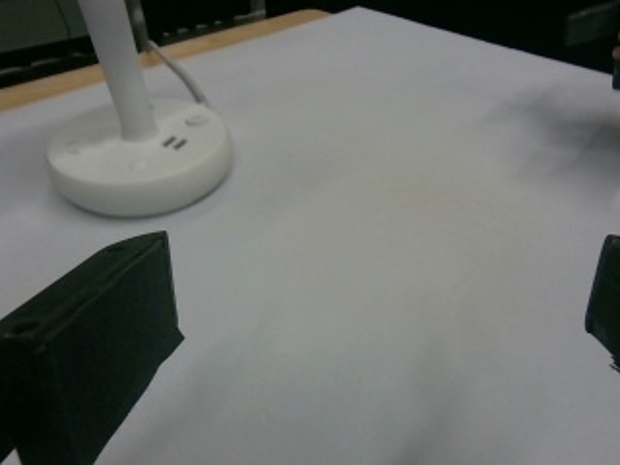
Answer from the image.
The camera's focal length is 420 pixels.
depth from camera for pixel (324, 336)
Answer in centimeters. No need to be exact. 21
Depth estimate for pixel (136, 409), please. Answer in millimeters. 186
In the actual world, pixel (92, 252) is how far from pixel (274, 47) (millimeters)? 365
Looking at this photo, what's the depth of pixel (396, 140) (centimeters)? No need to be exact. 36
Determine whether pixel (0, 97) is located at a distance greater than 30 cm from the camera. Yes.
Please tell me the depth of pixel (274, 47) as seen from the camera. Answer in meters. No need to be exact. 0.52
